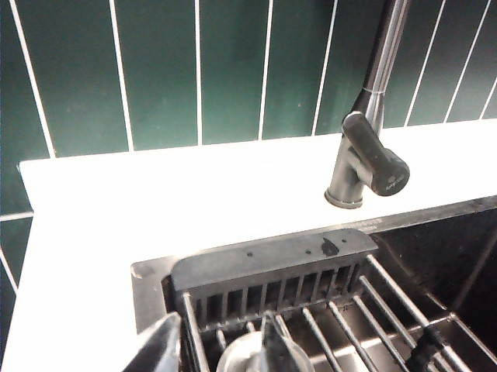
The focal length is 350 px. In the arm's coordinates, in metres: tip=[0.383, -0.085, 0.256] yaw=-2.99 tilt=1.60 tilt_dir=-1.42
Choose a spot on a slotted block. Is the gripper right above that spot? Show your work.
Slotted block: at (272, 263)
Where the gripper would land: below the image
Error right in the image ≈ 0.025 m
Error up in the image ≈ 0.199 m
Image right, in the arm's axes = (cos(yaw), sin(yaw)) = (cos(-2.99), sin(-2.99)) = (-0.989, -0.151)
Image up, in the arm's axes = (-sin(yaw), cos(yaw)) = (0.151, -0.989)
Move = error right * image right + error up * image up = 0.025 * (-0.989, -0.151) + 0.199 * (0.151, -0.989) = (0.005, -0.201) m
New position = tip + move = (0.383, -0.085) + (0.005, -0.201) = (0.388, -0.286) m
Distance to move = sqrt(0.005^2 + (-0.201)^2) = 0.201 m
Lined up (within 0.02 m)? 0.201 >= 0.02, so no
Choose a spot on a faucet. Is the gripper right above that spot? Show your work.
Faucet: at (366, 156)
Where the gripper would land: below the image
Error right in the image ≈ 0.116 m
Error up in the image ≈ 0.258 m
Image right, in the arm's axes = (cos(yaw), sin(yaw)) = (cos(-2.99), sin(-2.99)) = (-0.989, -0.151)
Image up, in the arm's axes = (-sin(yaw), cos(yaw)) = (0.151, -0.989)
Move = error right * image right + error up * image up = 0.116 * (-0.989, -0.151) + 0.258 * (0.151, -0.989) = (-0.076, -0.273) m
New position = tip + move = (0.383, -0.085) + (-0.076, -0.273) = (0.307, -0.358) m
Distance to move = sqrt((-0.076)^2 + (-0.273)^2) = 0.283 m
Lined up (within 0.02 m)? 0.283 >= 0.02, so no
